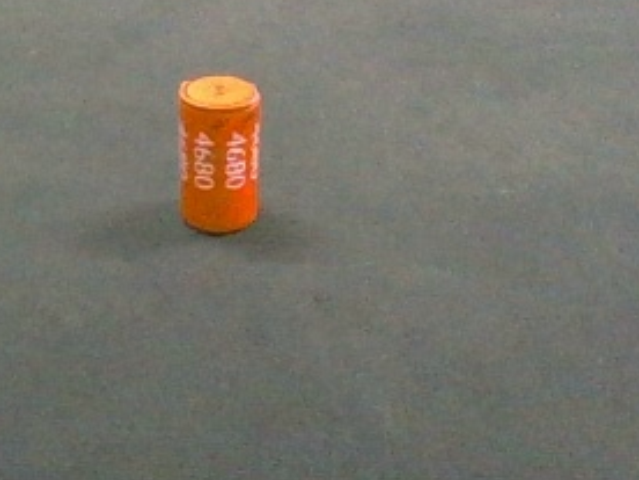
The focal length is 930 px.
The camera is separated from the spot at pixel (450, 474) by 39.7 cm.
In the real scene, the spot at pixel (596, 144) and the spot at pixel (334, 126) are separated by 18.5 cm, point to point.
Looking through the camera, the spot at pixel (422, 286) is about 50.6 cm away.
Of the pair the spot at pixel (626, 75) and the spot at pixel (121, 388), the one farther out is the spot at pixel (626, 75).
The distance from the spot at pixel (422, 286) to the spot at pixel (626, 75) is 38.6 cm.
